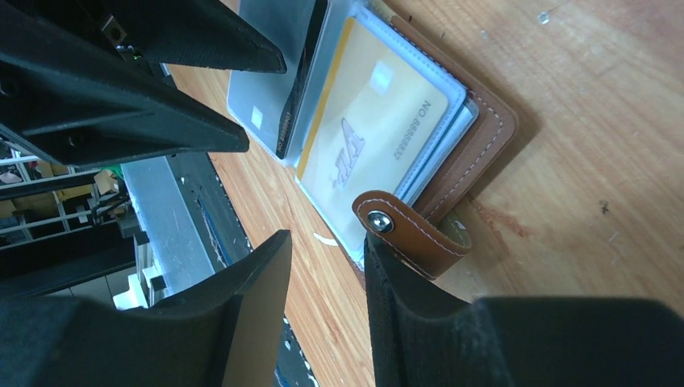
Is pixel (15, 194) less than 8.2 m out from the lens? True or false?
true

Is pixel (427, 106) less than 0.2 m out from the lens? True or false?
true

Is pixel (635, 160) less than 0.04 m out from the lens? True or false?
false

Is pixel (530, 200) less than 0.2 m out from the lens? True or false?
true

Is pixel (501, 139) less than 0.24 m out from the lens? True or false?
true

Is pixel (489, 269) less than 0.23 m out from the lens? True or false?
true

